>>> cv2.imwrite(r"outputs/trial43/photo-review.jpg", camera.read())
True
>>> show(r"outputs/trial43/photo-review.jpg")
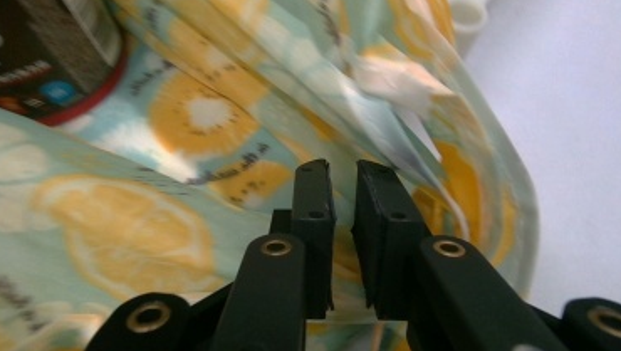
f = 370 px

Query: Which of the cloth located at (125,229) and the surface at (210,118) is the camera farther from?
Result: The surface at (210,118).
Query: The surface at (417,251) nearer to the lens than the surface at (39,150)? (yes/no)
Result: Yes.
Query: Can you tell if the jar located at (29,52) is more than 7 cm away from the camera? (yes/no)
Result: Yes.
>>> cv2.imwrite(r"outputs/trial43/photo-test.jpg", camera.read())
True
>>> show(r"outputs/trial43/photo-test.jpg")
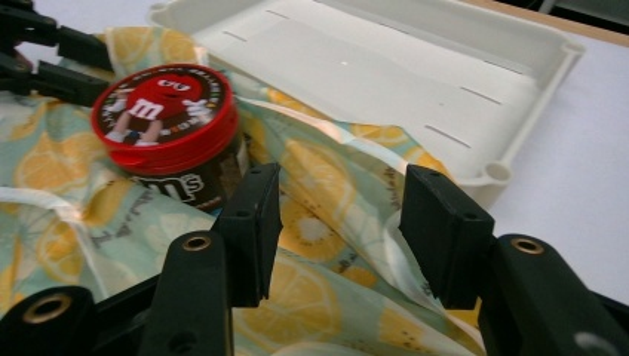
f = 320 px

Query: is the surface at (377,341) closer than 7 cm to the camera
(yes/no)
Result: No.
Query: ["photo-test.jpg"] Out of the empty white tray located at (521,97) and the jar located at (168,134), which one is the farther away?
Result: The empty white tray.
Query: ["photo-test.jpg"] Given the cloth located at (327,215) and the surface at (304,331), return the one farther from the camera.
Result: The cloth located at (327,215).
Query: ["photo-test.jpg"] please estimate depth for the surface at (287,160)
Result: 17.8 cm.
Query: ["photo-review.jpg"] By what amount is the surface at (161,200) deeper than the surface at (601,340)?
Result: 6.4 cm.
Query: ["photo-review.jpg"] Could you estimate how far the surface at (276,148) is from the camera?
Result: 13.8 cm.
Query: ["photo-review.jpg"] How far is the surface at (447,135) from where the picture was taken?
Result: 9.2 cm.
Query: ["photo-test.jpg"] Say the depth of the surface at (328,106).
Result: 25.9 cm.
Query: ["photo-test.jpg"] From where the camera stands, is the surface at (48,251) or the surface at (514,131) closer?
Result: The surface at (48,251).
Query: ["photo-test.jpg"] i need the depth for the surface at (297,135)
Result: 17.2 cm.
